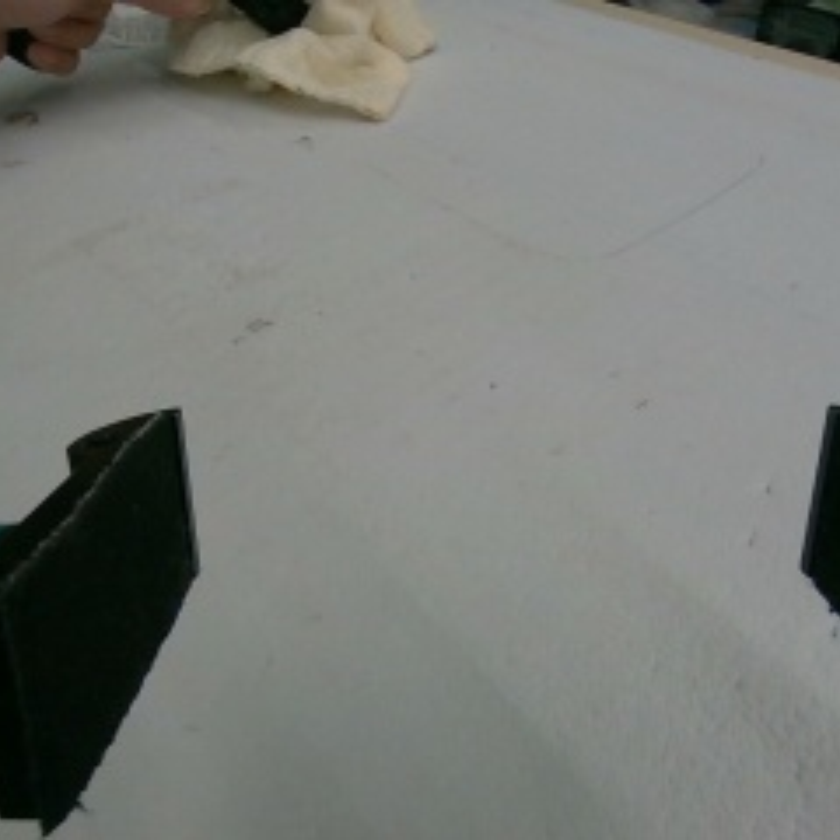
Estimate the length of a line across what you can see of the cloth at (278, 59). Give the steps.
Actual size ≈ 13.6 cm
Edges: (173, 59), (418, 59)
Size in pixels = 418 − 173 = 245 px
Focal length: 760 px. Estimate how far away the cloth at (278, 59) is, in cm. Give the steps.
Distance = focal length × actual size ÷ size in pixels = 760 × 13.6 ÷ 245 = 42.2 cm
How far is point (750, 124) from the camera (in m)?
0.36
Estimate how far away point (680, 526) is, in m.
0.19
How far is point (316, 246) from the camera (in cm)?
29.1
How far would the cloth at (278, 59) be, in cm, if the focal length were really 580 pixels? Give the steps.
Distance = focal length × actual size ÷ size in pixels = 580 × 13.6 ÷ 245 = 32.2 cm
